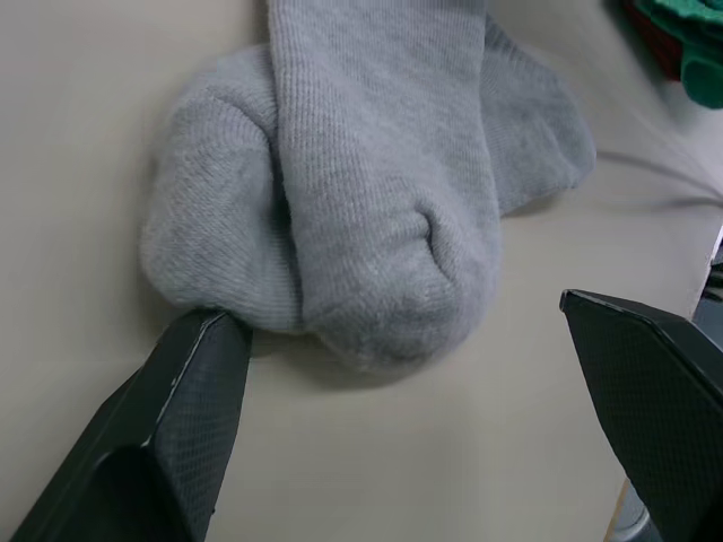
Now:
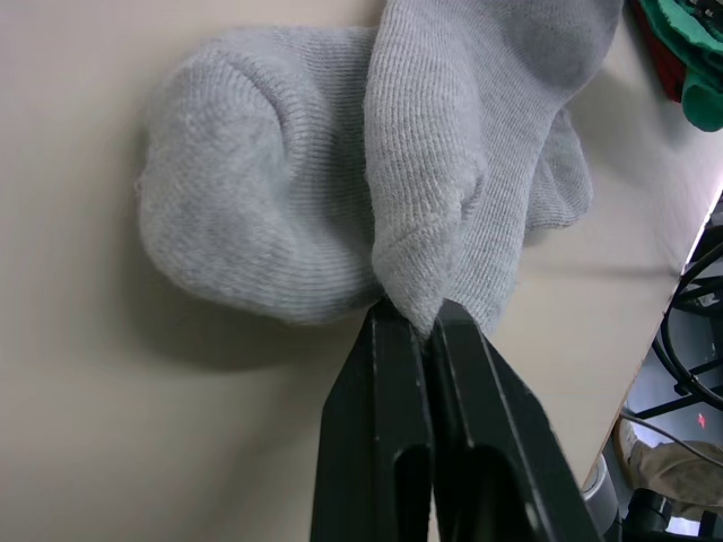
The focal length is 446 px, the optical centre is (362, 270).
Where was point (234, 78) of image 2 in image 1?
moved
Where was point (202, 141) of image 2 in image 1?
moved
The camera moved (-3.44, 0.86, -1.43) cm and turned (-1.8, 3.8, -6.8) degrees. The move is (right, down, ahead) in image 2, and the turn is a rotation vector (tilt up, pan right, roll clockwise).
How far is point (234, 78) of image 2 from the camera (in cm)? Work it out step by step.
In image 1: it moved, so can't triangulate
Depth: about 7.1 cm
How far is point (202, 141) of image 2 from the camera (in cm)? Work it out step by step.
In image 1: it moved, so can't triangulate
Depth: about 6.5 cm
